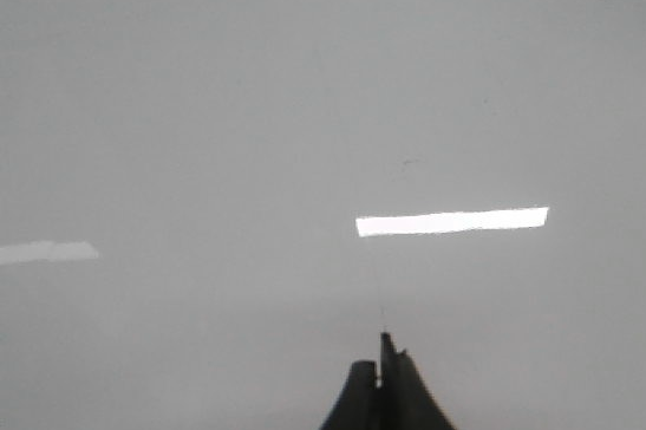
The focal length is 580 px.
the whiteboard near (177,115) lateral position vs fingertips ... Left 11.7 cm
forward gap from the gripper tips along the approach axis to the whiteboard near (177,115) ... 23.8 cm
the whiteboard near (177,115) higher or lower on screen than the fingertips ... Higher
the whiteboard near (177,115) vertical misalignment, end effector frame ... Up 2.3 cm
